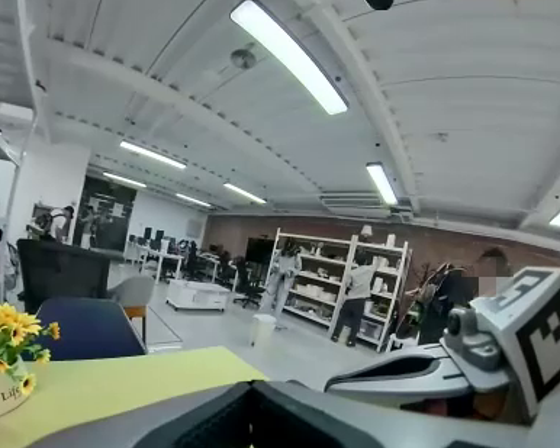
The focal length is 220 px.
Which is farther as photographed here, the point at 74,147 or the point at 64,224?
the point at 74,147

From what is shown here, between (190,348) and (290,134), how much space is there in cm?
304.8

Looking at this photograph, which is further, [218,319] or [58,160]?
[58,160]

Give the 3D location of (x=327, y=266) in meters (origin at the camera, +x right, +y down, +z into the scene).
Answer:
(1.042, 0.892, 4.750)

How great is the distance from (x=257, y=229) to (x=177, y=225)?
194.2 centimetres

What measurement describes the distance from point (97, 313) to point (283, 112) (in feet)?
9.28

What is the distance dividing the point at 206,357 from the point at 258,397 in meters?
0.61

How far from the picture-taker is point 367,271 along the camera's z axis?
3.73 meters

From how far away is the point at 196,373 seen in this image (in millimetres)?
451

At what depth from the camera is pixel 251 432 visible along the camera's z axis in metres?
0.08

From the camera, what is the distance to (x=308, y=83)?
171.1 cm

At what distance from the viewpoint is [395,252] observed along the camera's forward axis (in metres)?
3.92

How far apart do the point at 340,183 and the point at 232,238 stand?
2749 millimetres

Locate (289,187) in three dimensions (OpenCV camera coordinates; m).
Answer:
(0.215, -0.815, 5.045)

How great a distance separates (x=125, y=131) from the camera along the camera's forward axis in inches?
136.16

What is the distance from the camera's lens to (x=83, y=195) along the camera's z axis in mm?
3992

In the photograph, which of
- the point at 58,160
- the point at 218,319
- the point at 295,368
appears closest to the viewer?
the point at 295,368

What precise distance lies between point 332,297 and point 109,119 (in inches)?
209.10

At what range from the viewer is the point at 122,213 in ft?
14.43

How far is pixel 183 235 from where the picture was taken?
4872mm

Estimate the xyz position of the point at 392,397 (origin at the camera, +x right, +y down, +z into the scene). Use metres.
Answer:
(0.071, 0.096, 0.098)

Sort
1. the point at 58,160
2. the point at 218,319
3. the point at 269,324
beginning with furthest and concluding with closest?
the point at 58,160 → the point at 218,319 → the point at 269,324

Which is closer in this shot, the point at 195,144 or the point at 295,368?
the point at 295,368
